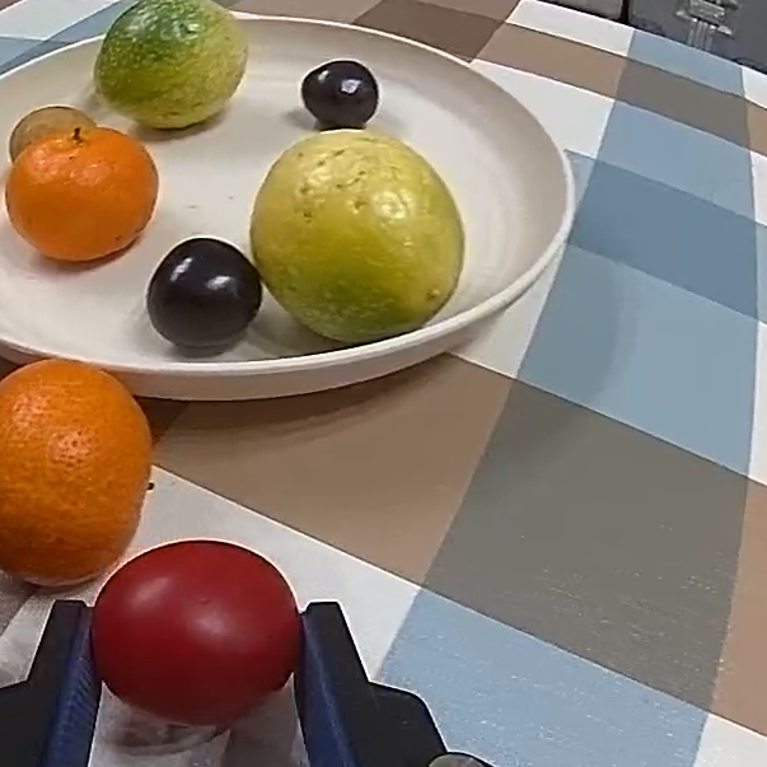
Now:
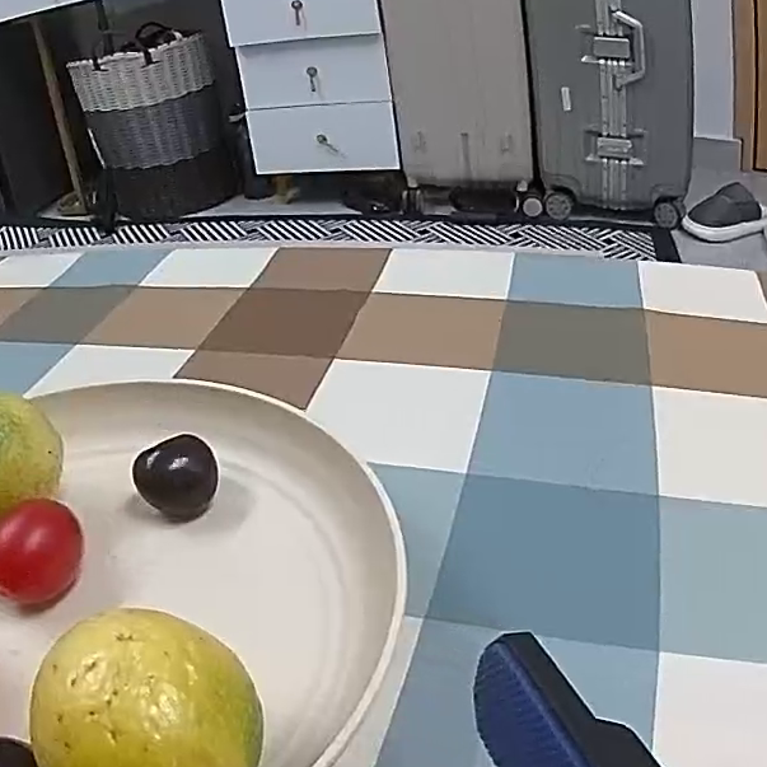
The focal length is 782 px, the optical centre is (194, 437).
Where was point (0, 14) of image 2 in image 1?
out of view
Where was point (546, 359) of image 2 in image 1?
[661, 105]
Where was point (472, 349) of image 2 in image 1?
[597, 80]
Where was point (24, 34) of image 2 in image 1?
out of view
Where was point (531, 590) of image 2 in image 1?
[653, 247]
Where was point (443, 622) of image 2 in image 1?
[582, 249]
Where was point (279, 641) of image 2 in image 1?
hidden
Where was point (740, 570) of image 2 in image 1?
out of view
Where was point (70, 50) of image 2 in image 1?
out of view
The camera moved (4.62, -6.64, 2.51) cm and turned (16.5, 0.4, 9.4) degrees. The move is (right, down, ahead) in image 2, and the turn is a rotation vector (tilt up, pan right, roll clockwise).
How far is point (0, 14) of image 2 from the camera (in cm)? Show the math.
In image 1: out of view, so can't triangulate
Depth by eye ≈ 189.8 cm
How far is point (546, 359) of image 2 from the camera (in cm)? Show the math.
In image 1: (661, 105)
Lens distortion: too large to triangulate
Depth by eye ≈ 30.8 cm
